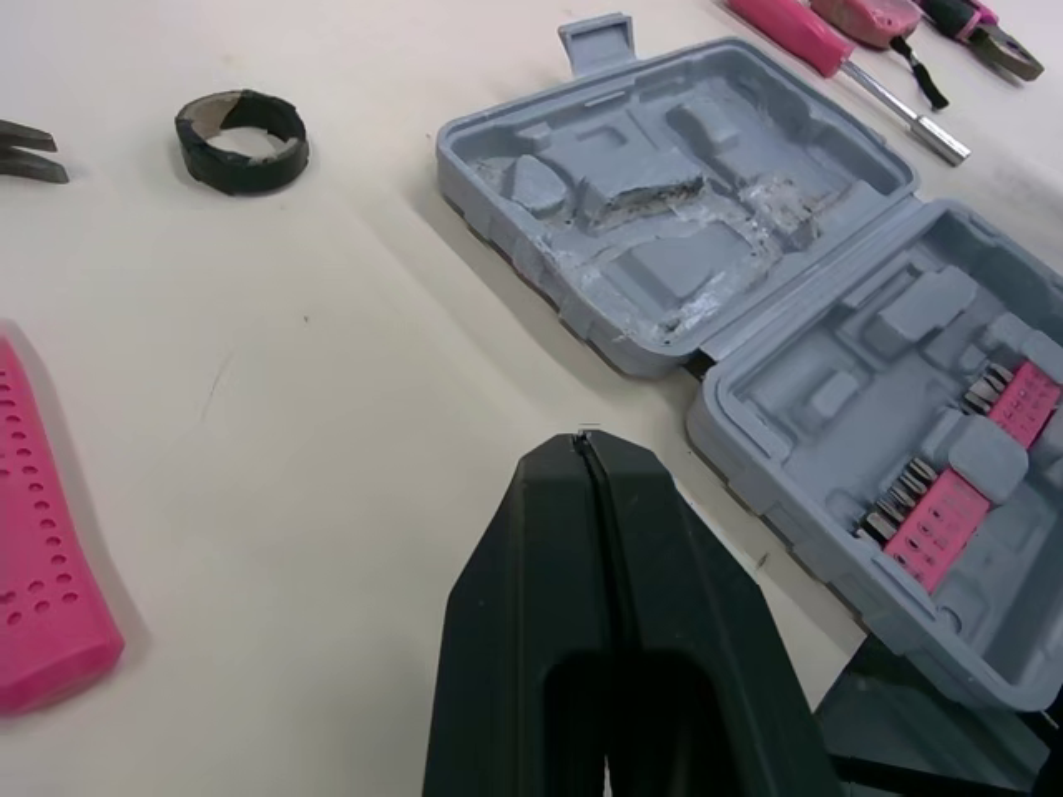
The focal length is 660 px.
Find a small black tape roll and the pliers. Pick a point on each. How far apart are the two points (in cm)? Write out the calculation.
Small black tape roll: at (230, 173), depth ≈ 21.1 cm
Pliers: at (39, 165), depth ≈ 20.1 cm
Difference across the image ≈ 5.5 cm
Depth difference = 21.1 - 20.1 = 1.0 cm
Distance = √(difference across the image² + depth difference²) = √(5.5² + 1.0²) = 5.6 cm
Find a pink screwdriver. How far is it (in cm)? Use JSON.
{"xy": [809, 48], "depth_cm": 37.6}
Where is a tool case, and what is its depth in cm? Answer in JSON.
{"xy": [695, 206], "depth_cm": 26.0}
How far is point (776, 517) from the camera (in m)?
0.18
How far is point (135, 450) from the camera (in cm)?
16.5
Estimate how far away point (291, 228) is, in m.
0.22
